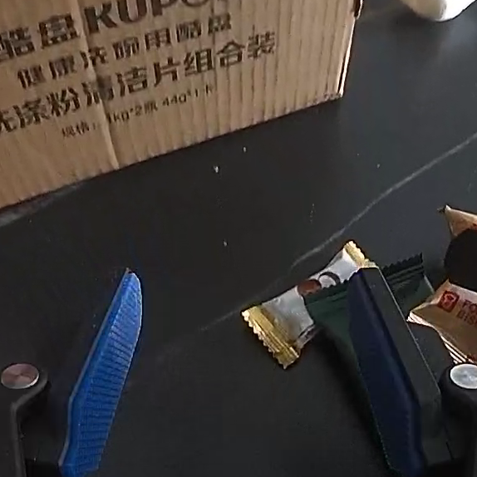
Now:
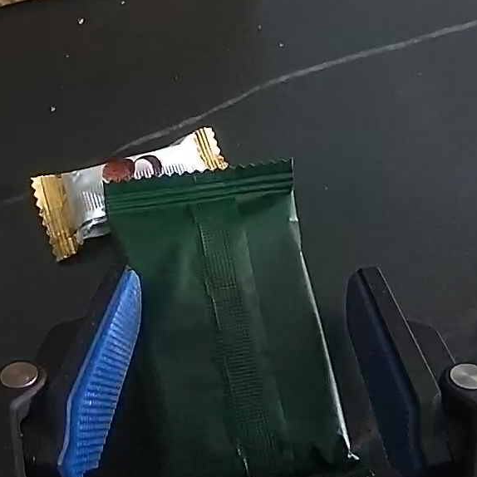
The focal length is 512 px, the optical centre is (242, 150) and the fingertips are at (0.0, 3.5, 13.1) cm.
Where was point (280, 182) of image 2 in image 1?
[416, 271]
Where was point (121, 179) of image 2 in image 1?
[310, 292]
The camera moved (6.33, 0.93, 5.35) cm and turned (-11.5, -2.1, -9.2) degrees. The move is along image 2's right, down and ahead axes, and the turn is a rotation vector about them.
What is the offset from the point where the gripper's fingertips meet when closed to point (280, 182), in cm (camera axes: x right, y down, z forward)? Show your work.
Same point in image 1: (416, 271)
Lens distortion: too large to triangulate
Depth by eye ≈ 13.7 cm
Right of the camera = (x - centre x) × depth / focal length = (280 - 242) × 13.7 / 512 = 1.0 cm
Down from the camera = (y - centre y) × depth / focal length = (182 - 150) × 13.7 / 512 = 0.9 cm
Offset = (right, down, depth) - fingertips = (1.0, 0.9, 13.7) - (0.0, 3.5, 13.1) = (1.0, -2.6, 0.6) cm
Between the fingers? no
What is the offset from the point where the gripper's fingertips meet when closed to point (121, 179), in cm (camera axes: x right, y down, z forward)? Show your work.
Same point in image 1: (310, 292)
Lens distortion: small
Without the rotation = (310, 292) rotated by (11.5, 2.1, 9.2) degrees = (312, 197)
Shift in x = 312 - 121 = 191 px
Pixels from centre = 312 - 242 = 70 px
Depth = (focal length × move right - pixels from centre × move ahead) / shift = (512 × 6.33 - 70 × 5.35) / 191 = (3240.96 - 374.5) / 191 = 2866.46 / 191 = 15.0 cm
Right of the camera = (x - centre x) × depth / focal length = (121 - 242) × 15.0 / 512 = -3.5 cm
Down from the camera = (y - centre y) × depth / focal length = (179 - 150) × 15.0 / 512 = 0.8 cm
Offset = (right, down, depth) - fingertips = (-3.5, 0.8, 15.0) - (0.0, 3.5, 13.1) = (-3.5, -2.7, 1.9) cm
Between the fingers? no
